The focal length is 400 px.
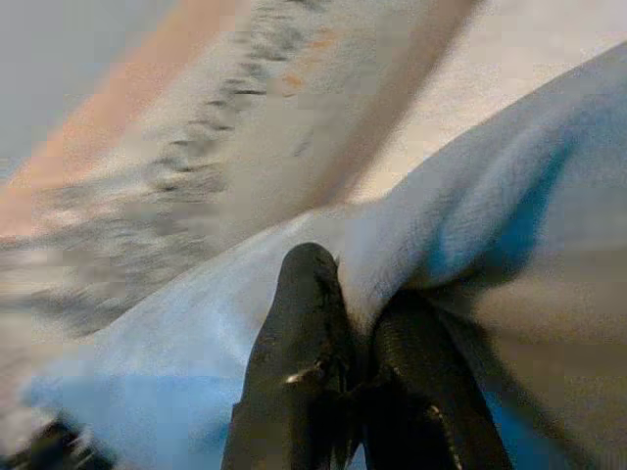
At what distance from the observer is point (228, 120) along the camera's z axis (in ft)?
2.314

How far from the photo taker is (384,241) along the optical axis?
0.072 m

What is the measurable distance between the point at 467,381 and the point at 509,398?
17 millimetres

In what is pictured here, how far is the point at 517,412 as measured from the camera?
0.232 feet

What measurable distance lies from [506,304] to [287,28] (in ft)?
2.544

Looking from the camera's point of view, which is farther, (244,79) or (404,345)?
(244,79)

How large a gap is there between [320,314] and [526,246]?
0.038 m

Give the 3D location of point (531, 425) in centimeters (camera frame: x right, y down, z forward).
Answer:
(3.8, 3.4, 7.0)

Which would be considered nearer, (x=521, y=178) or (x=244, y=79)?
(x=521, y=178)

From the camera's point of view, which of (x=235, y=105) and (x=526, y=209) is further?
(x=235, y=105)

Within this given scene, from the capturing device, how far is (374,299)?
6.7 centimetres

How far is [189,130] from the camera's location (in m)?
0.694

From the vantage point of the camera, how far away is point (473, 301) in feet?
0.242

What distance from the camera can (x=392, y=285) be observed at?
2.67 inches

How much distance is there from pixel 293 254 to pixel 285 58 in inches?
28.47

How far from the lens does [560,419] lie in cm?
6.9

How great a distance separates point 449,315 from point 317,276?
0.026 m

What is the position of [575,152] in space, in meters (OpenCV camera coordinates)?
(0.042, -0.013, 0.064)

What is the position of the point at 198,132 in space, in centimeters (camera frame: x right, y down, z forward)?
(-20.2, -17.5, 69.6)

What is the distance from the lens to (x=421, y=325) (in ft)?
0.217

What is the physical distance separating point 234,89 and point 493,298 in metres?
0.714
